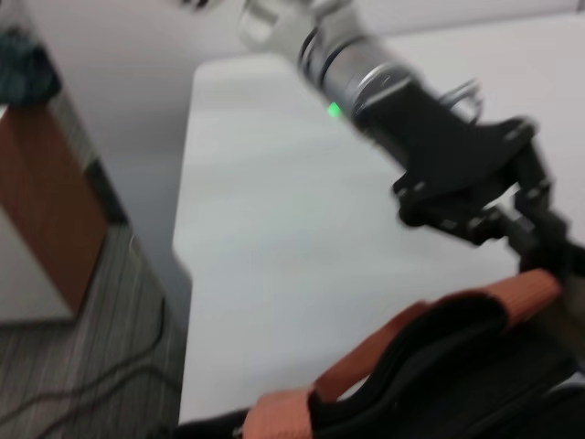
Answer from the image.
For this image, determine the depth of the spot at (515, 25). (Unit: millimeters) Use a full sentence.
The range from the camera to the spot at (515, 25) is 804 millimeters.

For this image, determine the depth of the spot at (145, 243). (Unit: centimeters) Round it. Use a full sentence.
In this image, the depth of the spot at (145, 243) is roughly 115 centimeters.

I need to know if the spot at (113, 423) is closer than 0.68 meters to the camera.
No

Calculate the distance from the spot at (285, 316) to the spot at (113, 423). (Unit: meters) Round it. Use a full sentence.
A string stretched from the spot at (285, 316) to the spot at (113, 423) would measure 1.02 meters.

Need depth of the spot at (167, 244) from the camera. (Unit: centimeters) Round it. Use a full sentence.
The z-distance from the camera to the spot at (167, 244) is 115 centimeters.

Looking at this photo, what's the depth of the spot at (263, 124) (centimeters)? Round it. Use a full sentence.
From the viewpoint of this photo, the spot at (263, 124) is 69 centimeters away.

